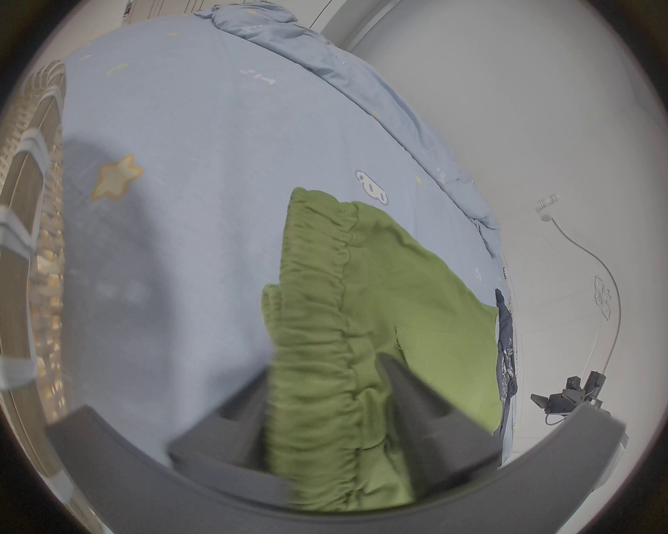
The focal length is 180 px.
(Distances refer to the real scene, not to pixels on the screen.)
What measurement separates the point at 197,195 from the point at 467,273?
44.5cm

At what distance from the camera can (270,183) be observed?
12.0 centimetres

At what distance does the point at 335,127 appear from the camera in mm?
207

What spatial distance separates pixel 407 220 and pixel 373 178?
0.230 ft

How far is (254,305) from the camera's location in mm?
90

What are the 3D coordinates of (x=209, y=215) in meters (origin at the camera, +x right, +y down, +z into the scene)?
(-0.072, -0.030, 0.089)

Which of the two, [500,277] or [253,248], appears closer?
[253,248]

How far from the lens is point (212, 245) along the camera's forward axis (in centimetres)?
8.6

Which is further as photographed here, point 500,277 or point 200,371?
point 500,277

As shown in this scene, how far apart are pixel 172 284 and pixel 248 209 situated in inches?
2.47

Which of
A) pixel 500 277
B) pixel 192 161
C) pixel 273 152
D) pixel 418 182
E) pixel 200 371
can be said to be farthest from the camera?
pixel 500 277

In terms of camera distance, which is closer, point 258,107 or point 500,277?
point 258,107

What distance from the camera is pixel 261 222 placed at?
10.7 centimetres

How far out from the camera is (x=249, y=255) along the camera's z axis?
0.097 metres

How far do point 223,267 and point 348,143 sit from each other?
21.9cm

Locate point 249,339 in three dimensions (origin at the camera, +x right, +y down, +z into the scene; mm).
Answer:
(-43, 37, 83)

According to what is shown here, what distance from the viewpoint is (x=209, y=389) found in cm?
6.4

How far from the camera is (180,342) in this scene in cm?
6.4

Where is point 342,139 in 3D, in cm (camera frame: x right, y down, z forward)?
(1.2, -16.5, 20.3)

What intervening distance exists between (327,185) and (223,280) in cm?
11.9

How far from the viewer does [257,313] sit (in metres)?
0.090

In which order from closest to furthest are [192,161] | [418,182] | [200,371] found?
[200,371]
[192,161]
[418,182]
